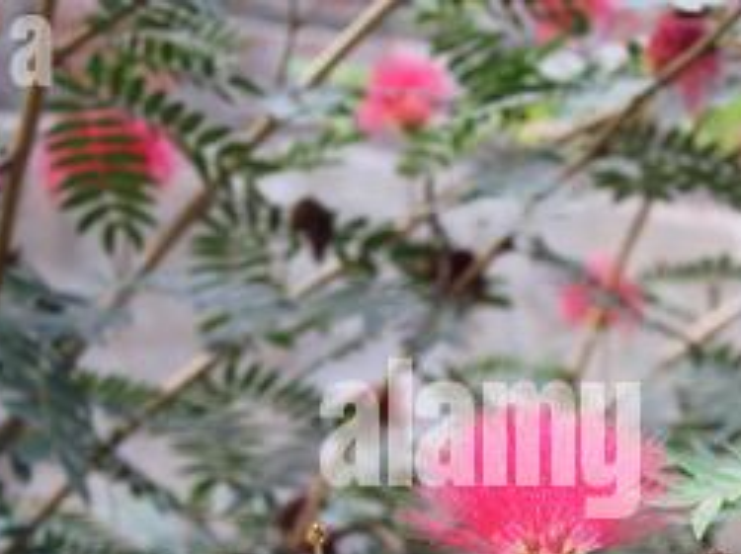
[request] The pink flower located at x=537, y=487 is how far from the camera?
Options: 56 centimetres | 93 centimetres
[reply] 56 centimetres
